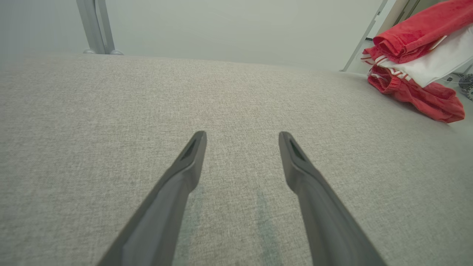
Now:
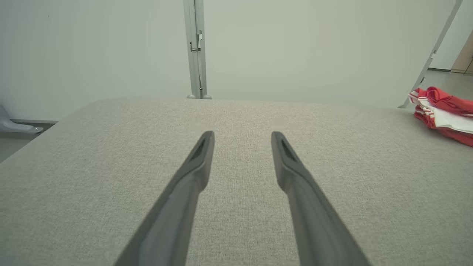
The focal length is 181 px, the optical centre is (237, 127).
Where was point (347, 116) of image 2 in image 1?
[302, 82]
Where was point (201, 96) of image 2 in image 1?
[107, 52]
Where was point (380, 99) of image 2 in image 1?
[323, 63]
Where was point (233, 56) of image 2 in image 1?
out of view
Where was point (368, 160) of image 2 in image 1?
[337, 148]
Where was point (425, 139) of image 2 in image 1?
[386, 109]
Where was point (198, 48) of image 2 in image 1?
out of view
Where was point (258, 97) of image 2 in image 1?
[192, 56]
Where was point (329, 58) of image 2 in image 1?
[276, 8]
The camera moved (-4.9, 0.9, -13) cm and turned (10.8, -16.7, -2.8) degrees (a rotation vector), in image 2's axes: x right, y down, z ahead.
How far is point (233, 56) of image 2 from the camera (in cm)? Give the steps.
Match in image 1: out of view, so can't triangulate
Depth ≈ 68.8 cm
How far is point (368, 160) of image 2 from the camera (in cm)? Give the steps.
Match in image 1: (337, 148)
Lens distortion: small
Corrected for the turn = (337, 148) rotated by (-10.8, 16.7, 2.8) degrees = (428, 203)
Parallax in x = 428 - 368 = 60 px
Pixels from centre = 428 - 237 = 191 px
Depth = (focal length · move right - pixels from centre · move ahead) / parallax = (181 · (-4.9) - 191 · (-13)) / 60 = (-886.9 - (-2483)) / 60 = 1596.1 / 60 = 26.6 cm
